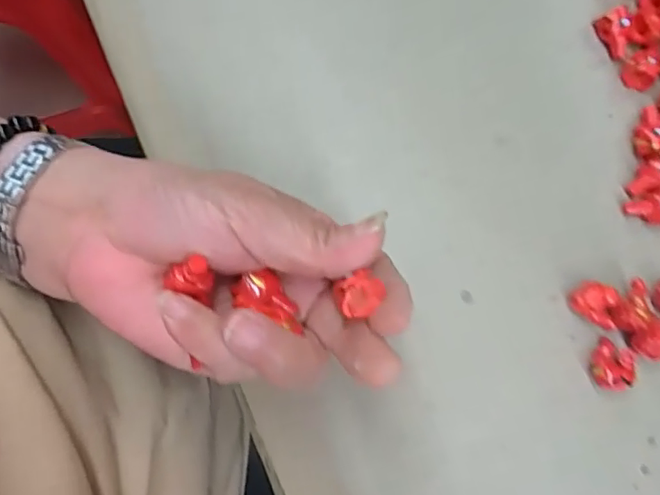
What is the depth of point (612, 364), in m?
0.242
